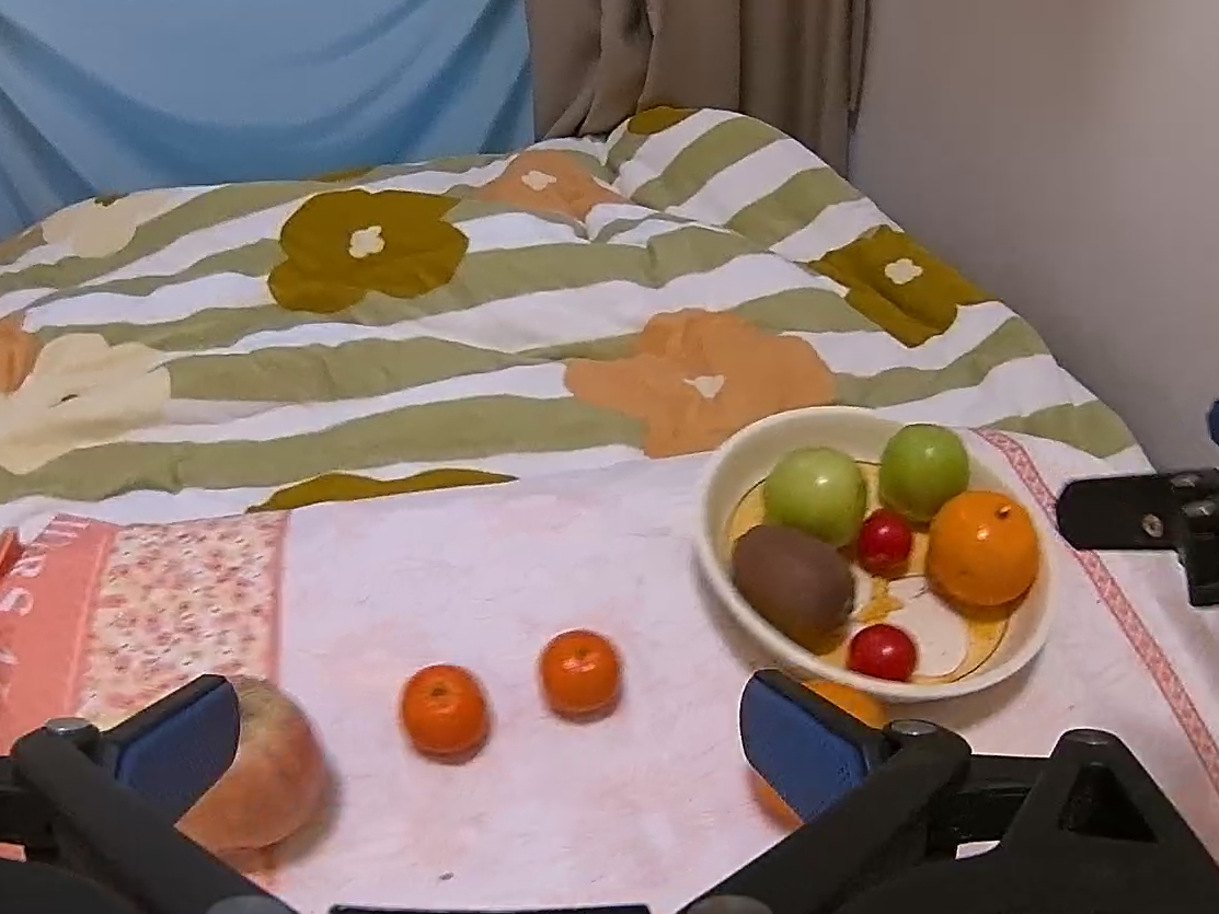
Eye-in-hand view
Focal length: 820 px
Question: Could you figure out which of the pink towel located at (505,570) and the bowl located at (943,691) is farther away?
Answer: the pink towel

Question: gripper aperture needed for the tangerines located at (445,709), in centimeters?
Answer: ~3.7 cm

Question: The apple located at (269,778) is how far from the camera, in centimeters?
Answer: ~27.6 cm

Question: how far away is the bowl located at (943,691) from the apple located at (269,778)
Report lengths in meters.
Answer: ~0.272 m

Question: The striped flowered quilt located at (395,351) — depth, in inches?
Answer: ~33.9 in

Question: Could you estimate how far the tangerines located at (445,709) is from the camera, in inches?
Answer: ~12.8 in

